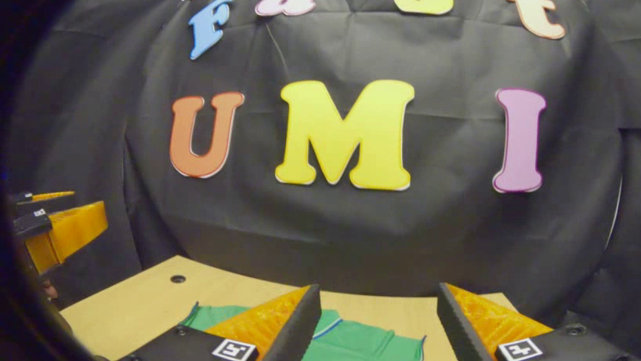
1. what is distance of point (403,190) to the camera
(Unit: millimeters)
Point (403,190) sits about 583 millimeters away.
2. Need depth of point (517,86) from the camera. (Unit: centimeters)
Depth: 49.5 centimeters.
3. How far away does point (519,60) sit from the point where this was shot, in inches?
About 19.3 inches from the camera.
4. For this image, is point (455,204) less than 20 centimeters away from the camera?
No
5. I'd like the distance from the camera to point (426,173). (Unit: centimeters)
Close to 56.7 centimeters.
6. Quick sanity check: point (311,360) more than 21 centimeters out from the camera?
Yes
